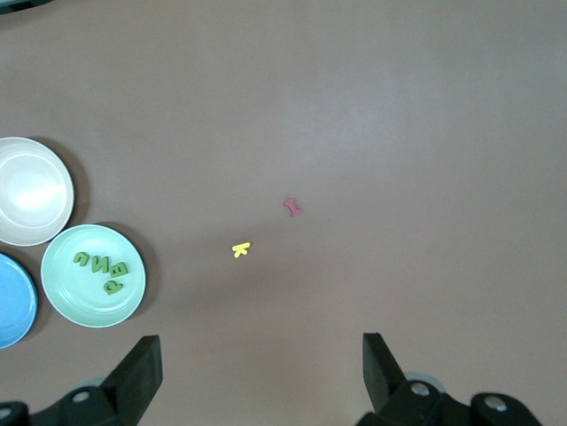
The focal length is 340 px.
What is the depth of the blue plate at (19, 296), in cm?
66.2
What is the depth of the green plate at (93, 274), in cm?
65.0
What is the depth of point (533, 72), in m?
0.586
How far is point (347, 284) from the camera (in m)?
0.645
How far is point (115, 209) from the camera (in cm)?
64.5
